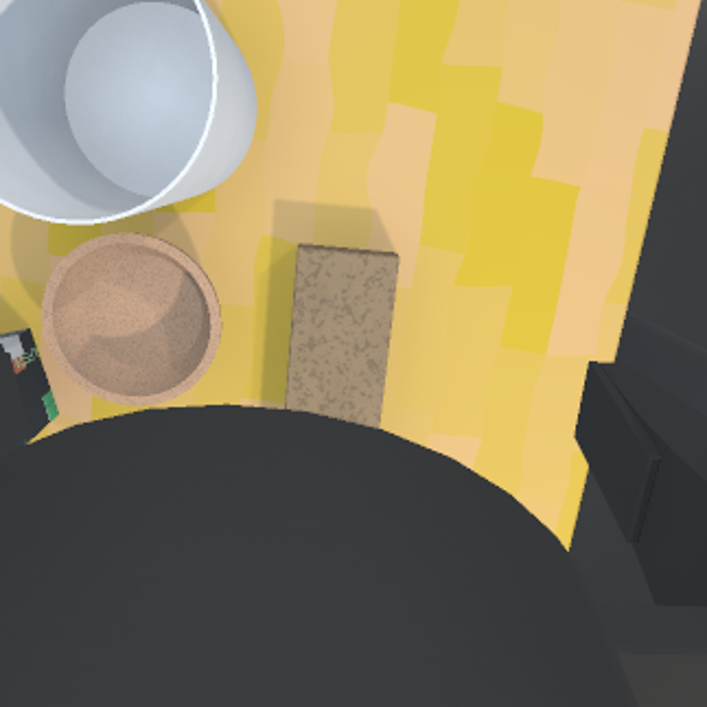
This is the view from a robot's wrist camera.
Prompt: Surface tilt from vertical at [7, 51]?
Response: About 0°

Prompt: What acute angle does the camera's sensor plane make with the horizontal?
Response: About 17°

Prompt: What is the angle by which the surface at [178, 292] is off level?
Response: About 0°

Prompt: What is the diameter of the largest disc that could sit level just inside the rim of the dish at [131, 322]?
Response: About 71 millimetres

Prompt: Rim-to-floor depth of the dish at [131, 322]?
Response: About 20 millimetres

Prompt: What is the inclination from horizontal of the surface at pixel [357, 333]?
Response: About 0°

